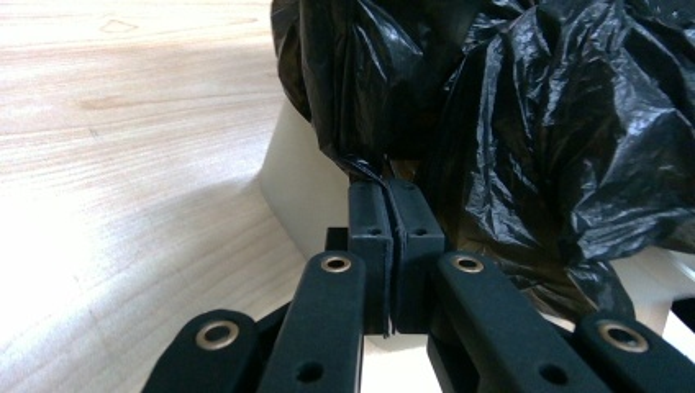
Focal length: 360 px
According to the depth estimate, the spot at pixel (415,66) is 94 millimeters from the camera.
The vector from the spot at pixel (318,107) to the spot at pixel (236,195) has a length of 114 millimeters.
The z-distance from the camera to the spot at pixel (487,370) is 53 millimeters.
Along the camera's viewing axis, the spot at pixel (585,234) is 97 millimeters out.
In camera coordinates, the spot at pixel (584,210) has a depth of 97 millimeters.
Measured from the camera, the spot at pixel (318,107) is 104 millimeters away.
